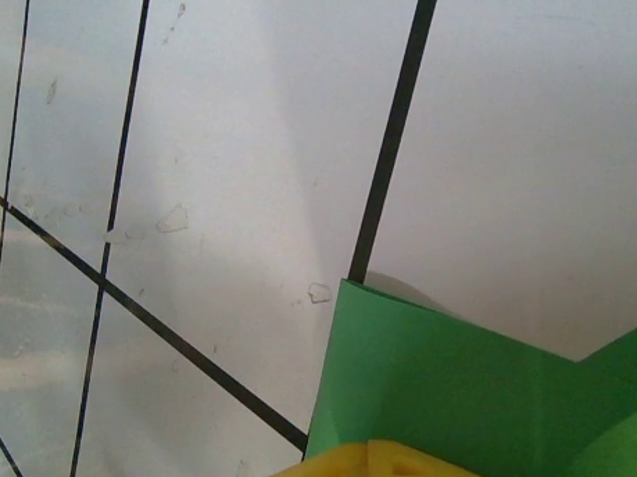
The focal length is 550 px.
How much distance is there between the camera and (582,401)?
0.070m

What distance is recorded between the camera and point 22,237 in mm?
228

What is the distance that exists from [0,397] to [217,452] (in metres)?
0.164

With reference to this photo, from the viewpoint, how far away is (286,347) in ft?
0.373

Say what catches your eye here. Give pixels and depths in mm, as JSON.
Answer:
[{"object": "paper", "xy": [466, 390], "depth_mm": 82}]

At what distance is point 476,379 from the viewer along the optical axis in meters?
0.081

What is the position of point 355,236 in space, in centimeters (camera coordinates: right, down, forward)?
(0.7, 0.0, 10.2)

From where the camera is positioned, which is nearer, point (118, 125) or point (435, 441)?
point (435, 441)

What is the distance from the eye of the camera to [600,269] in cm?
7.0

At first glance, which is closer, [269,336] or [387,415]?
[387,415]

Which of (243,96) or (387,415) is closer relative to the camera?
(387,415)

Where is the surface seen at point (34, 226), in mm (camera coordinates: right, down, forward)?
(-110, -4, 219)

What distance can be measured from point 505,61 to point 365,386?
0.058 m

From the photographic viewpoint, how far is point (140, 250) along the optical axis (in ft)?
0.520

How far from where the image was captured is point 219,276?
5.17 inches

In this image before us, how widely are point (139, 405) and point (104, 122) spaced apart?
8.8 cm

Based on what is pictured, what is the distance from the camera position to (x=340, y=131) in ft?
0.346
